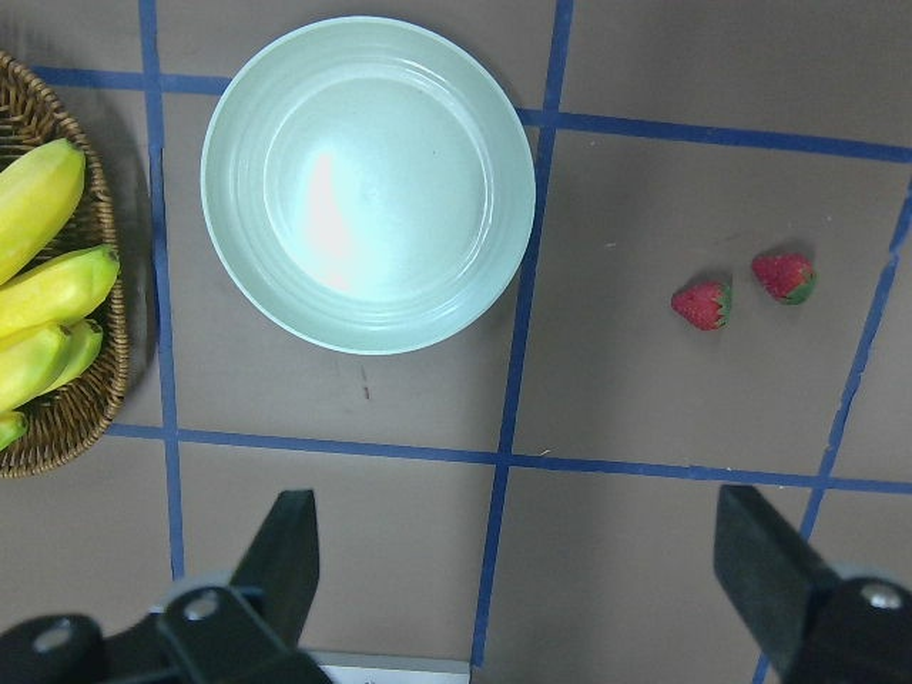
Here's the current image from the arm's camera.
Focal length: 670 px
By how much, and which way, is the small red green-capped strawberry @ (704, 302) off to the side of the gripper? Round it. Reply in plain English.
The lateral shift required before the jaws line up with the small red green-capped strawberry @ (704, 302) is 13 centimeters to the right.

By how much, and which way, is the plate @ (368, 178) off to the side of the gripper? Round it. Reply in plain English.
The lateral shift required before the jaws line up with the plate is 8 centimeters to the left.

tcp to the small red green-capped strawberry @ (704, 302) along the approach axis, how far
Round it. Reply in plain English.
Along the tool axis, the small red green-capped strawberry @ (704, 302) sits beyond the tool tip by 27 centimeters.

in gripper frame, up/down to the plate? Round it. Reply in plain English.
Aligning the fingers with the plate, as seen in the wrist camera, takes a vertical move of 8 centimeters up.

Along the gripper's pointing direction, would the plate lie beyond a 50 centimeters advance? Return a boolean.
False

